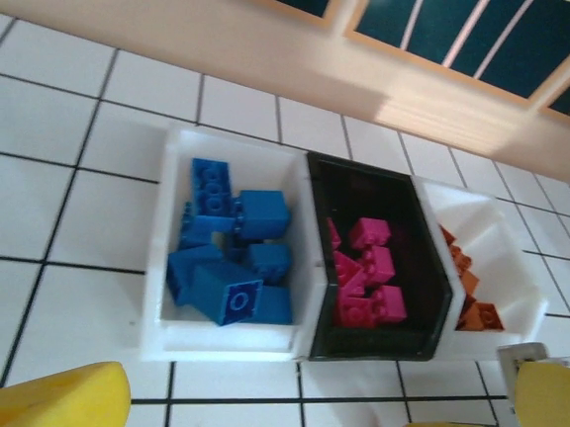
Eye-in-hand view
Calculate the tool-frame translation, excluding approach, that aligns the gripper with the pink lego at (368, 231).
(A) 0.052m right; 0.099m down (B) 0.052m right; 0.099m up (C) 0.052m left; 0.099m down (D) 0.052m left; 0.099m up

A

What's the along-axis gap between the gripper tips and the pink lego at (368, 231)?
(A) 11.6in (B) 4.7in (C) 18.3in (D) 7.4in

A

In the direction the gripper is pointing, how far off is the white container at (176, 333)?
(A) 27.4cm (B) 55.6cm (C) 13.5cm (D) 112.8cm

C

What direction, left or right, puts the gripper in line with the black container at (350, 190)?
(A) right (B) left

A

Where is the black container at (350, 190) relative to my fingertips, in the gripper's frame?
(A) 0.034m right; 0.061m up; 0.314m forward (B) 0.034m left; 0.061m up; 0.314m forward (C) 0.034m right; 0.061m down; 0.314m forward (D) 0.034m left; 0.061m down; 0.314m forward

C

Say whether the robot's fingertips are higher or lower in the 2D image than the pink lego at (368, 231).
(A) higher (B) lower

B

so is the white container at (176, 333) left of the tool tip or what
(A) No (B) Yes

B

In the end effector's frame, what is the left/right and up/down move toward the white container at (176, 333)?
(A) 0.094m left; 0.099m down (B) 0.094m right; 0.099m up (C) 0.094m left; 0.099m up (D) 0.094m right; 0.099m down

A

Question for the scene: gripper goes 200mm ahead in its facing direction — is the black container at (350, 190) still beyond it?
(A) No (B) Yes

B

